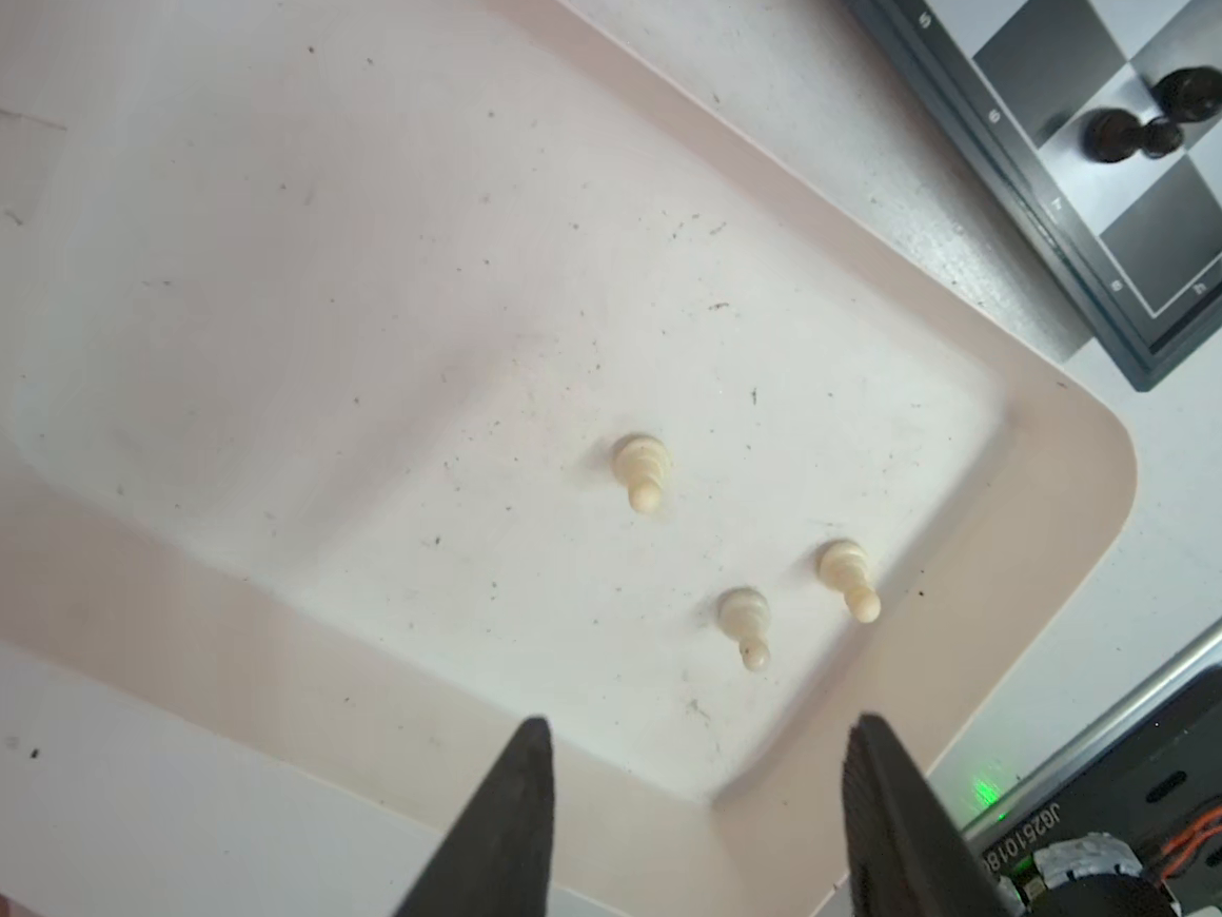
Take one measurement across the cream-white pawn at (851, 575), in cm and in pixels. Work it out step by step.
True span ≈ 2.4 cm
Opposite edges: (825, 546), (880, 608)
Span in the image = √((880 − 825)² + (608 − 546)²) = 83 px
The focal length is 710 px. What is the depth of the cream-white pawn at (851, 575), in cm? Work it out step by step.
Depth = focal length × true span / span in the image = 710 × 2.4 / 83 = 20.5 cm
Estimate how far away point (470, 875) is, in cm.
6.7
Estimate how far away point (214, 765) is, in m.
0.23
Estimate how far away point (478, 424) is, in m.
0.20
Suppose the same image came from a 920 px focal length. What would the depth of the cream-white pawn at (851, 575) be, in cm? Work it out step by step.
Depth = focal length × true span / span in the image = 920 × 2.4 / 83 = 26.6 cm
